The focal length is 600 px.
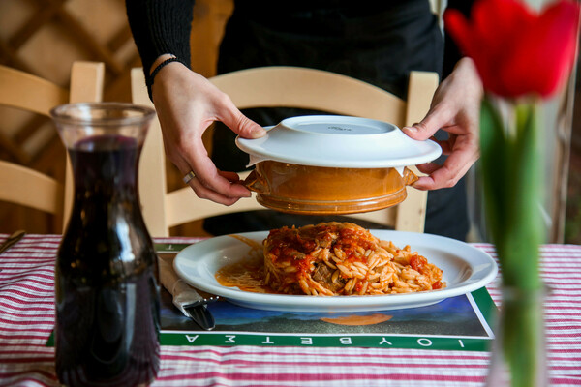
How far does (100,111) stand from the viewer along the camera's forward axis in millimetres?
473

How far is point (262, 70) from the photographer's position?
1085 mm

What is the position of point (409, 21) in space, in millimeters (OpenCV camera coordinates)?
(243, -352, 1238)

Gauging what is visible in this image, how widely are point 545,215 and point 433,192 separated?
3.12ft

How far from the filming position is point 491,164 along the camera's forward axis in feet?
1.02

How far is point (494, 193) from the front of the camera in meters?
0.31

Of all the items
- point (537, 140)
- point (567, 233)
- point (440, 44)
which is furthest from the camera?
point (567, 233)

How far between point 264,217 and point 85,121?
85cm

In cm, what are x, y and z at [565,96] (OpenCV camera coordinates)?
(84, -30, 184)

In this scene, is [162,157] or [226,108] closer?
[226,108]

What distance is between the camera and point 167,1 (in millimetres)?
948

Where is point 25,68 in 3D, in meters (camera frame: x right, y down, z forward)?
(-1.04, -0.49, 2.37)

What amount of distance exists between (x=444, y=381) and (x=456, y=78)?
1.54 ft

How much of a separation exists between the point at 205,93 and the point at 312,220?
53 centimetres

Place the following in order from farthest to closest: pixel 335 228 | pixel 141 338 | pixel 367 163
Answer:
pixel 335 228, pixel 367 163, pixel 141 338

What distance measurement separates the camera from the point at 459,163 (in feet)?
2.77

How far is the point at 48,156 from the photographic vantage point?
2484 millimetres

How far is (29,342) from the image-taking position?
1.88ft

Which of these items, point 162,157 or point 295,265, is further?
point 162,157

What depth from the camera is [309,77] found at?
42.9 inches

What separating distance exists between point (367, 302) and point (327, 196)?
12 centimetres

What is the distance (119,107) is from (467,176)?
7.43 feet
